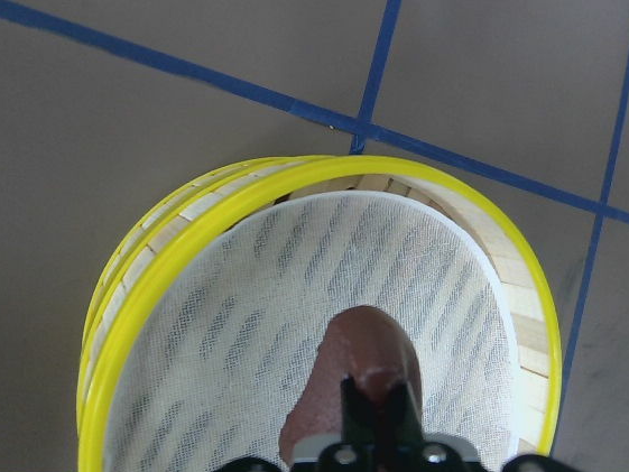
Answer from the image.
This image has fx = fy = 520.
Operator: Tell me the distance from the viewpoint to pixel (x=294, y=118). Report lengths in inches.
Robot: 12.7 inches
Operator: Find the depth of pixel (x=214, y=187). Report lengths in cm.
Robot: 23.8 centimeters
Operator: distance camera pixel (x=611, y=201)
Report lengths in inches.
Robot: 17.3 inches
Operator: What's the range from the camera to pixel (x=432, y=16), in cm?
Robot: 35.4 centimeters
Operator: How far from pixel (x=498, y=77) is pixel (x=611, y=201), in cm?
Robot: 16.1 centimeters
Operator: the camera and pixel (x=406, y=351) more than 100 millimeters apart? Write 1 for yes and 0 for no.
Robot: 1
